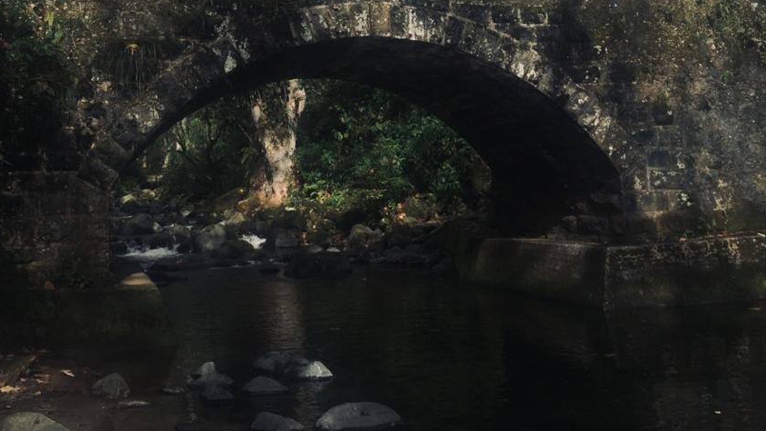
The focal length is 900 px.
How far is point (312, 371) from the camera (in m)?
6.652
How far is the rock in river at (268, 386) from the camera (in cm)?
621.1
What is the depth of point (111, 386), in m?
5.969
